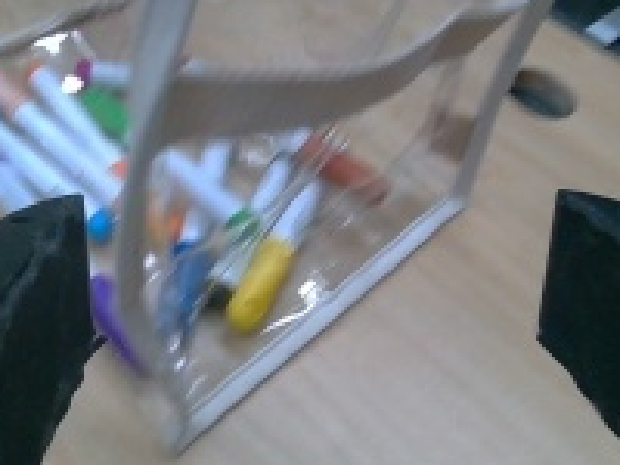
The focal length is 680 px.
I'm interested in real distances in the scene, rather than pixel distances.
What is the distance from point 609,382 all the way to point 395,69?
113 mm

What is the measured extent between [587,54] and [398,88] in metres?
0.353

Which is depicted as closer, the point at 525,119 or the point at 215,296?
the point at 215,296

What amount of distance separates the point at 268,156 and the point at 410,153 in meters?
0.086

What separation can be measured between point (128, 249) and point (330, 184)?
0.190m

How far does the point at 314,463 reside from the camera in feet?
0.899

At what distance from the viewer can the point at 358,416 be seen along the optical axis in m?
0.289

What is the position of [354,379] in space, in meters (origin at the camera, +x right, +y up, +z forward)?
(0.019, -0.063, 0.298)

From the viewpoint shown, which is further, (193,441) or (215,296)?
(215,296)

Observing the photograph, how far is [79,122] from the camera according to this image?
329mm

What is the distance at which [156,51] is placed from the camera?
128mm

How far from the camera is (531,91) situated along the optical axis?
0.447 metres

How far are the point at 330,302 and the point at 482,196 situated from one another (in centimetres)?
12.1

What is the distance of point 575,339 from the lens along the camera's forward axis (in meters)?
0.094

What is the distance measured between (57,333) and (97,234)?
0.230 metres

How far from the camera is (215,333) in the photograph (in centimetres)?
29.7

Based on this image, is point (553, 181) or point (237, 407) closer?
point (237, 407)

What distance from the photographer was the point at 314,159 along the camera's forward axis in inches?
13.67

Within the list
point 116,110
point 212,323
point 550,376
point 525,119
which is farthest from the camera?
point 525,119

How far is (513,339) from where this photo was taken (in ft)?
1.076

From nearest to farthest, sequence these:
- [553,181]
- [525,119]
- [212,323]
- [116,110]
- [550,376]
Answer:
[212,323], [550,376], [116,110], [553,181], [525,119]

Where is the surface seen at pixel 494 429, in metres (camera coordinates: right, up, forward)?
(0.078, -0.083, 0.299)

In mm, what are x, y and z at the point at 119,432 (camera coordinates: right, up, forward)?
(-75, -78, 264)
